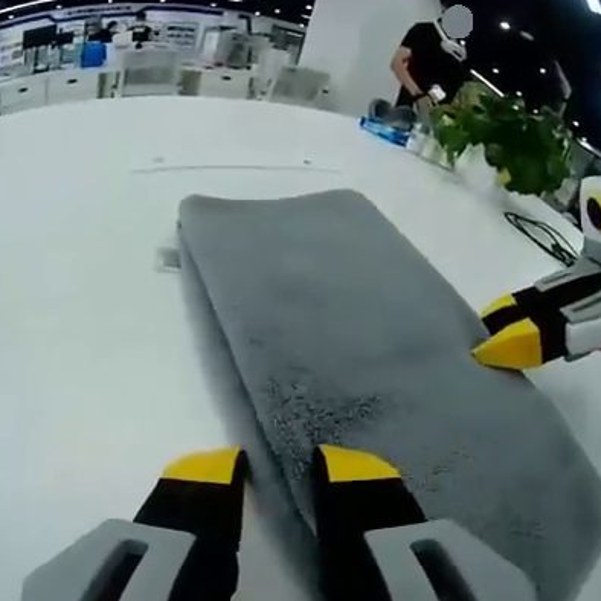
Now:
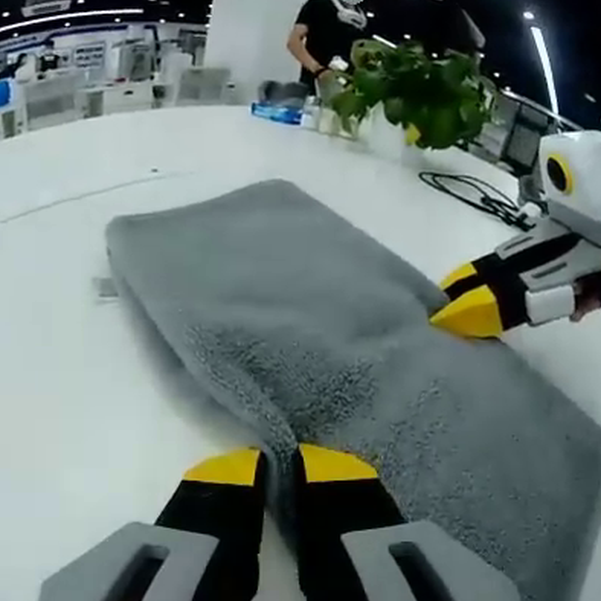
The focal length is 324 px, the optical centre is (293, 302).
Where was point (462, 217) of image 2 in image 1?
[532, 258]
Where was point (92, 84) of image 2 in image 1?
[189, 63]
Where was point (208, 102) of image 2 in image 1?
[305, 104]
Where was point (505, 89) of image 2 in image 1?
[582, 139]
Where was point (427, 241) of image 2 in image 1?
[513, 270]
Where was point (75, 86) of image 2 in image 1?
[175, 61]
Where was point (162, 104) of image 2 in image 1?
[257, 96]
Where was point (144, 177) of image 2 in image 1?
[297, 166]
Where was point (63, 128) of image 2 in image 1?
[185, 100]
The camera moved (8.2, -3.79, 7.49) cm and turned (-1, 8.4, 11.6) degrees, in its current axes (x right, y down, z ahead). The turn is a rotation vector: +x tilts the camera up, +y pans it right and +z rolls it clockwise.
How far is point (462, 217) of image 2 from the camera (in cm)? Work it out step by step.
Same point in image 1: (532, 258)
Lens distortion: too large to triangulate
Depth by eye ≈ 43.6 cm
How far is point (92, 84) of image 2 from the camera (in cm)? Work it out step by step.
Same point in image 1: (189, 63)
Lens distortion: too large to triangulate
Depth by eye ≈ 185.7 cm
